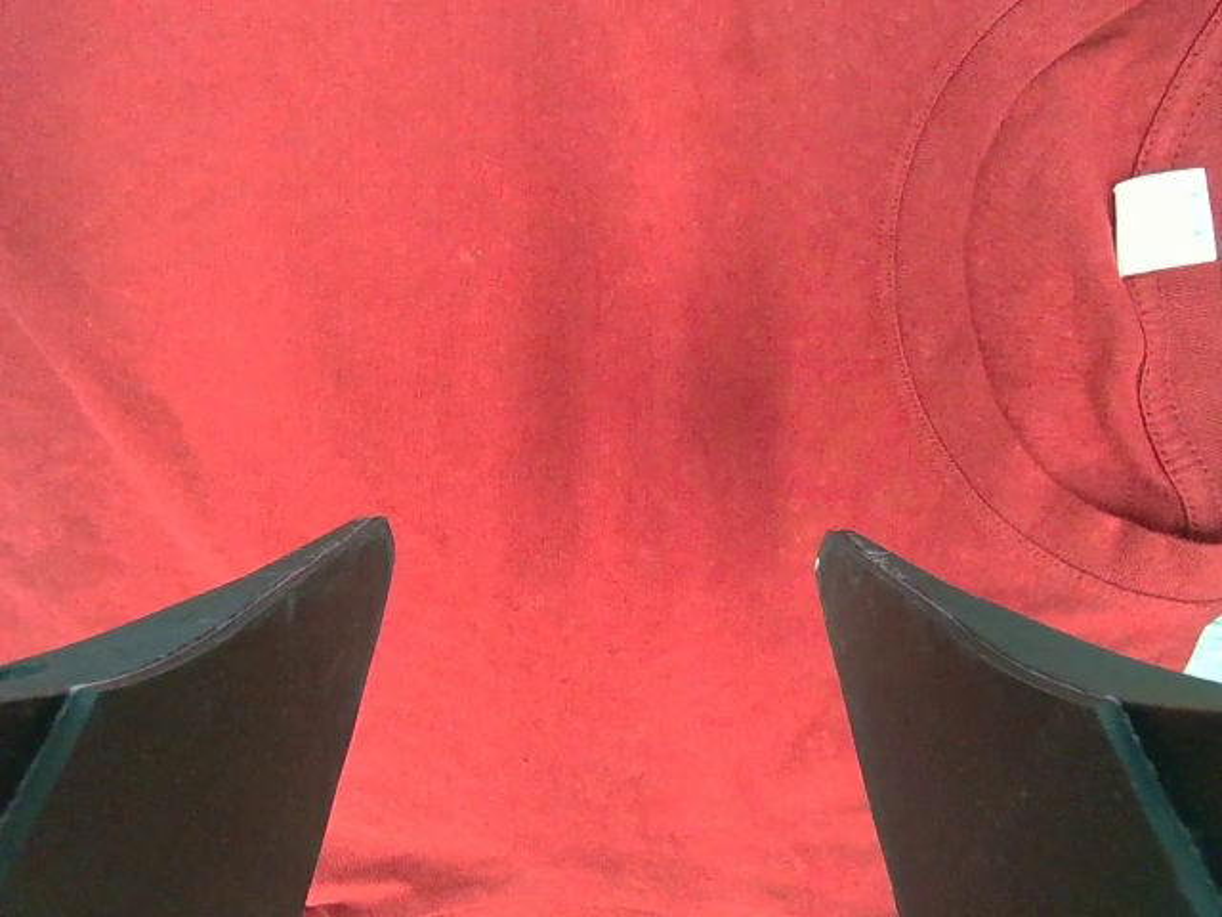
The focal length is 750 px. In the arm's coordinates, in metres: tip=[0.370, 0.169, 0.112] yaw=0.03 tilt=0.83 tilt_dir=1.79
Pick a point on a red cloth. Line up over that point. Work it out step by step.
Red cloth: at (631, 297)
Going straight down, the gripper lands at: (665, 494)
Gap right in the picture ≈ -0.012 m
Gap up in the picture ≈ 0.062 m
Picture right, in the arm's axes = (cos(yaw), sin(yaw)) = (cos(0.03), sin(0.03)) = (1.000, 0.030)
Picture up, in the arm's axes = (-sin(yaw), cos(yaw)) = (-0.030, 1.000)
Move = gap right × picture right + gap up × picture up = -0.012 × (1.000, 0.030) + 0.062 × (-0.030, 1.000) = (-0.014, 0.062) m
Goal = tip + move = (0.370, 0.169) + (-0.014, 0.062) = (0.356, 0.231) m
Distance to move = √((-0.014)² + 0.062²) = 0.064 m
Lined up to begin with (within 0.02 m)? 0.064 ≥ 0.02, so no
